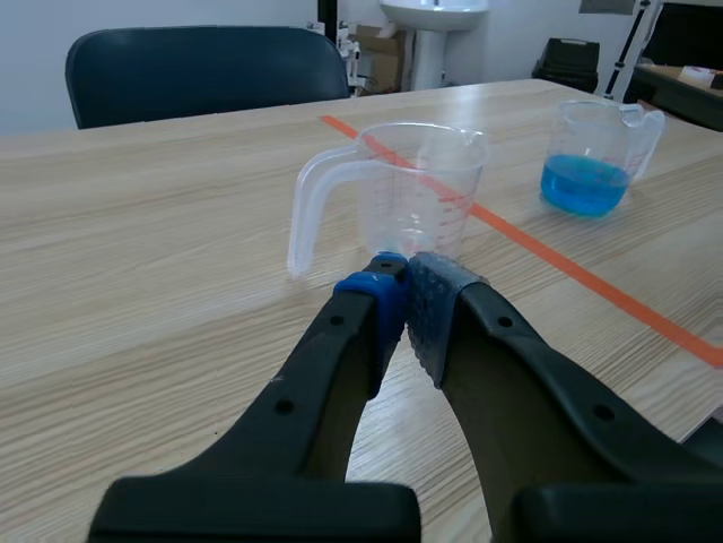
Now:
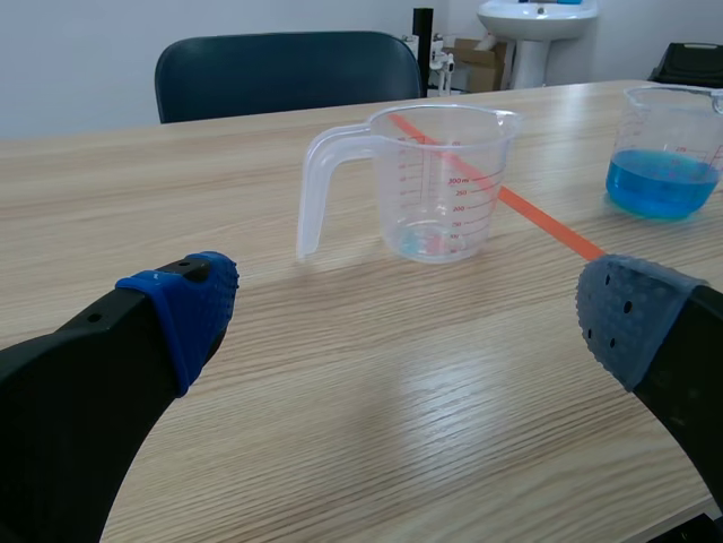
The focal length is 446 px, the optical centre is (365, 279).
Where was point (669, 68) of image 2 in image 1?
[550, 61]
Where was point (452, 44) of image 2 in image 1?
[354, 31]
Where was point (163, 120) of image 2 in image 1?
[81, 125]
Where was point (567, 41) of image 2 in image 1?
[462, 32]
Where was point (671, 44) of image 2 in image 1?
[550, 39]
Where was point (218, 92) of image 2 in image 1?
[142, 91]
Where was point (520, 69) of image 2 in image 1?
[421, 58]
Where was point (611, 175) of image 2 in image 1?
[547, 179]
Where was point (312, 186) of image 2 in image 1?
[307, 207]
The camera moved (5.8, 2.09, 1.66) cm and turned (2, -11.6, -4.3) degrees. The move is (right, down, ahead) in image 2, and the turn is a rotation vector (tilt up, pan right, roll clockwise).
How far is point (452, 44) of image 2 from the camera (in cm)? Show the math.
Match in image 1: (354, 31)
Lens distortion: small
Without the rotation = (354, 31) rotated by (-2, 11.6, 4.3) degrees = (463, 50)
Disparity in x = 463 − 452 = 11 px
Pixels from centre = 463 − 365 = 98 px
Depth = (focal length × move right − pixels from centre × move ahead) ÷ disparity = (446 × 5.8 − 98 × 1.66) ÷ 11 = (2586.8 − 162.68) ÷ 11 = 2424.12 ÷ 11 = 220.4 cm
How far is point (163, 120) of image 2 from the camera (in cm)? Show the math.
Match in image 1: (81, 125)
Lens distortion: small
Without the rotation = (81, 125) rotated by (-2, 11.6, 4.3) degrees = (207, 140)
Disparity in x = 207 − 163 = 44 px
Pixels from centre = 207 − 365 = -158 px
Depth = (focal length × move right − pixels from centre × move ahead) ÷ disparity = (446 × 5.8 − (-158) × 1.66) ÷ 44 = (2586.8 − (-262.28)) ÷ 44 = 2849.08 ÷ 44 = 64.8 cm
